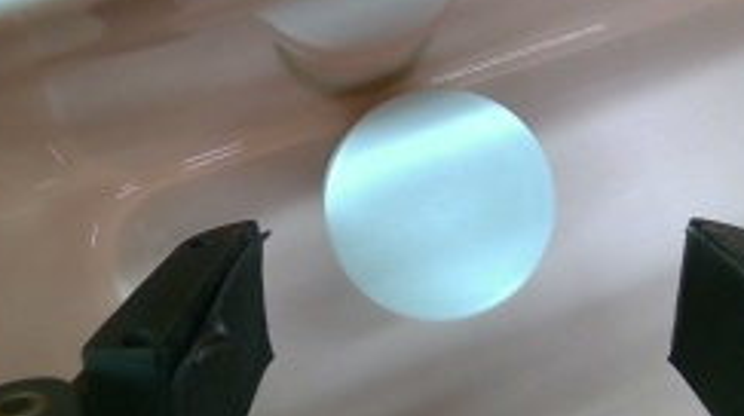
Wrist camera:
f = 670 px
Input: Quick one: is the white round cap under 0.02 meters wide? (yes/no)
Output: no
